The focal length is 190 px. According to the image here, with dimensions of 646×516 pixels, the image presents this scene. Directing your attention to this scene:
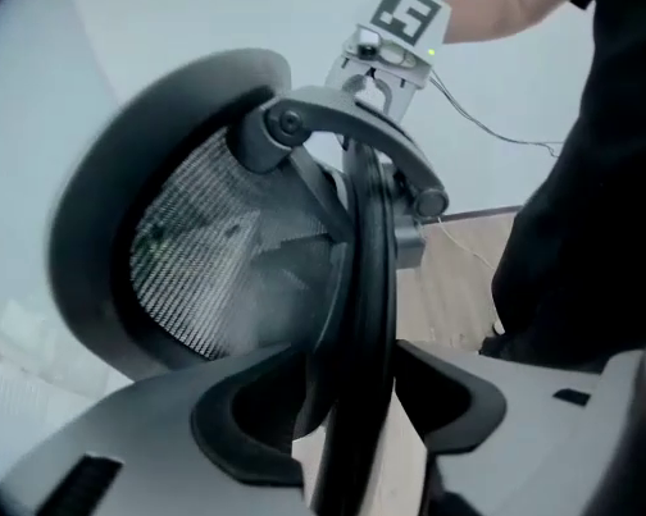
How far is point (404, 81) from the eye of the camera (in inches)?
6.45

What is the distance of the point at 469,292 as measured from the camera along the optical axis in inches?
37.50

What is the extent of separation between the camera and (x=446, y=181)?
3.262 ft

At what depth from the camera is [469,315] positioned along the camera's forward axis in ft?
2.900

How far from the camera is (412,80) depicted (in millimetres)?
161

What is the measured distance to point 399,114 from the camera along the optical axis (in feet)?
0.619

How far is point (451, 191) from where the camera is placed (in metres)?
1.044

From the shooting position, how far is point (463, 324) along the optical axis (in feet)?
2.870

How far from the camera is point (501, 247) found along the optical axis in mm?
1009
